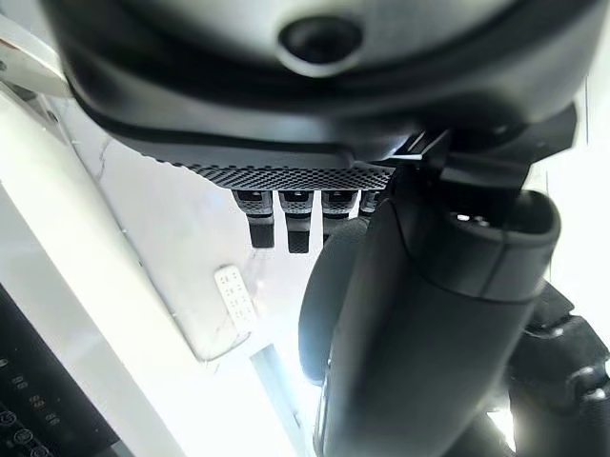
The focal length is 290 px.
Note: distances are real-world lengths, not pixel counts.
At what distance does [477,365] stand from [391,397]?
2.1 cm

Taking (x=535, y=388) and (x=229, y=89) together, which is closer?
(x=229, y=89)

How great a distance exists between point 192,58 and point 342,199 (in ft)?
0.33

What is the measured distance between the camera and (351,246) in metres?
0.10

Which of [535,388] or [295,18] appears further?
[535,388]

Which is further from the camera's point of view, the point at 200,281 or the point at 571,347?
the point at 200,281

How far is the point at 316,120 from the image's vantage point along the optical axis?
50 millimetres

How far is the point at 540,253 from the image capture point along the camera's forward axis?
5.1 centimetres

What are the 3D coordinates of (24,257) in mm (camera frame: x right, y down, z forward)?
(-229, 14, 224)

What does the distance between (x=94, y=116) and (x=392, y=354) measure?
0.08 m

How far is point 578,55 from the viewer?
0.134 ft

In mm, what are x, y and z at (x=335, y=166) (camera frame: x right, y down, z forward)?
(4, -17, 64)

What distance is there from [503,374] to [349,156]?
0.10 m

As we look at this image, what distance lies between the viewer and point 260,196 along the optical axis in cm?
13.9

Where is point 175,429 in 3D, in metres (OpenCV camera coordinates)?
(-0.147, 0.197, 0.300)

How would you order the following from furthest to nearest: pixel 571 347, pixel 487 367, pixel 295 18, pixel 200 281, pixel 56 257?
pixel 200 281 > pixel 56 257 > pixel 571 347 > pixel 487 367 > pixel 295 18

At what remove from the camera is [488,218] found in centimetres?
5.7

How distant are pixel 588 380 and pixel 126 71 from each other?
0.15 meters

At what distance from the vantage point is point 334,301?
103 mm

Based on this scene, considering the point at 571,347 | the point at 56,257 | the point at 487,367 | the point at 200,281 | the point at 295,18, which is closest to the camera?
the point at 295,18

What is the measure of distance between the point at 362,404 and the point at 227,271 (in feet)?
2.48

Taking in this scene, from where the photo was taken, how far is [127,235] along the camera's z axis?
650 mm

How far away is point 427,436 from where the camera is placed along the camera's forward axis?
0.236 ft
